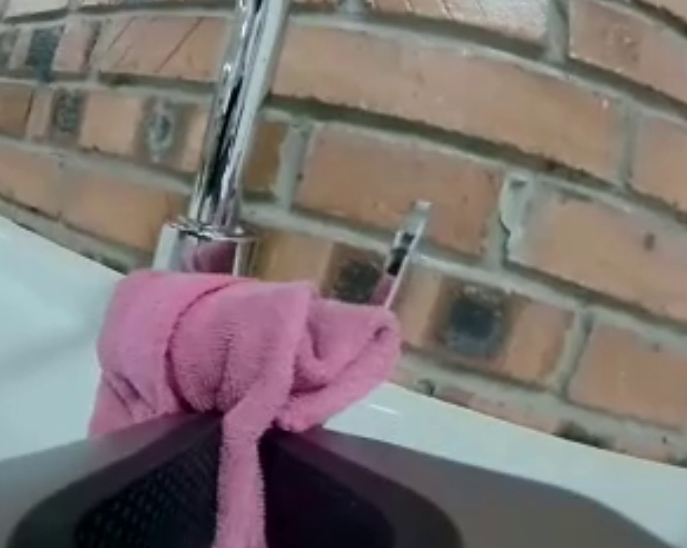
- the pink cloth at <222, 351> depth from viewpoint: 9.8 cm
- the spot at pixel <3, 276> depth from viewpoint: 19.5 cm
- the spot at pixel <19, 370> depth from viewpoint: 15.5 cm
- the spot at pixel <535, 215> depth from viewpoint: 19.5 cm
